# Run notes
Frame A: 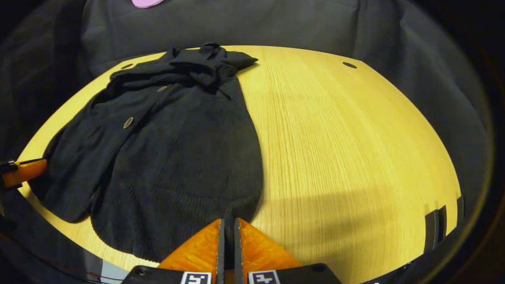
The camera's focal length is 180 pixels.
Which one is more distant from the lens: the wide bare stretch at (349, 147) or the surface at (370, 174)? The wide bare stretch at (349, 147)
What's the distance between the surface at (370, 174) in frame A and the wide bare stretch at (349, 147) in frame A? Around 2.0 inches
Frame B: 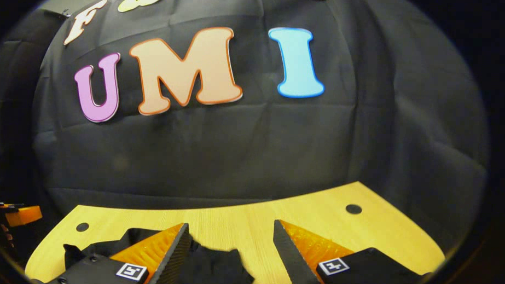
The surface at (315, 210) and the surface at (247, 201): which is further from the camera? The surface at (247, 201)
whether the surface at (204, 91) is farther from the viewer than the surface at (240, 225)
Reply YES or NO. YES
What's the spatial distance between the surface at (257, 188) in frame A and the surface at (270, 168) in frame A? Around 1.3 inches
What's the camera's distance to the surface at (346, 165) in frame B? Around 23.7 inches
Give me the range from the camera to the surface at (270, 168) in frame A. Around 7.3 inches
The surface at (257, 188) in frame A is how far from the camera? Around 6.3 inches
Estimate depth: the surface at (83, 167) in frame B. Around 20.5 inches
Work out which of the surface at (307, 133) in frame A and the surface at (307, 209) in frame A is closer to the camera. The surface at (307, 209) in frame A
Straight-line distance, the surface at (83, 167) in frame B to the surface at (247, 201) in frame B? Around 28.8 inches
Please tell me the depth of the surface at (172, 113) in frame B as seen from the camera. Around 21.3 inches
